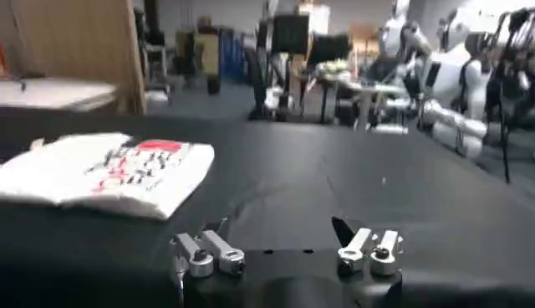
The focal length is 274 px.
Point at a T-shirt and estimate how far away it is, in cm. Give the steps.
Position in the image: (104, 172)
Edge pixels: (10, 159), (200, 183)
Span in the image = √((200 − 10)² + (183 − 159)²) = 192 px
Real span ≈ 30.5 cm
Distance from the camera = focal length × real span ÷ span in the image = 274 × 30.5 ÷ 192 = 43.5 cm
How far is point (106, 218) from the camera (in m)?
0.346
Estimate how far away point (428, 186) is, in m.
0.506
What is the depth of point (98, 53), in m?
1.503
